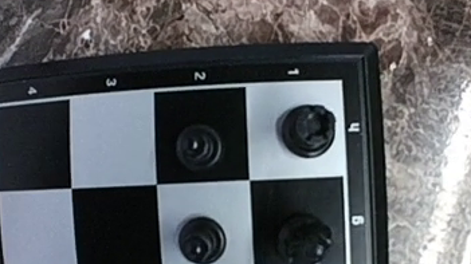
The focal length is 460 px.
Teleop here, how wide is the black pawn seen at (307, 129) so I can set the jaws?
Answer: In reality, the black pawn seen at (307, 129) is 1.7 centimeters wide.
